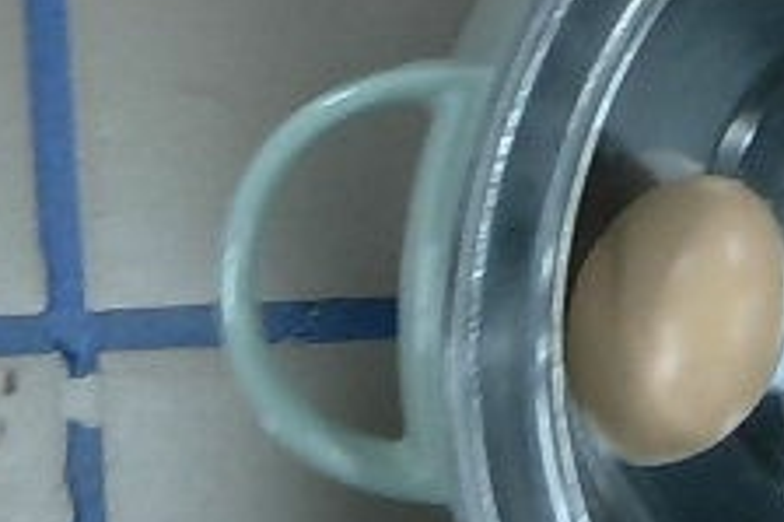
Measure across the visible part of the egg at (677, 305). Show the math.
Physical size: about 5.4 cm
Edges: (677, 180), (677, 460)
Size in the image = 460 - 180 = 280 px
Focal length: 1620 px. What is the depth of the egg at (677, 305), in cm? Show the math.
Distance = focal length * physical size / size in the image = 1620 * 5.4 / 280 = 31.2 cm
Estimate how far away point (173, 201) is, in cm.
38.0
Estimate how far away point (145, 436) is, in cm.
38.1
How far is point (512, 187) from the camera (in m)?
0.256
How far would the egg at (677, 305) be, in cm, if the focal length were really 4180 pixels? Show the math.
Distance = focal length * physical size / size in the image = 4180 * 5.4 / 280 = 80.6 cm
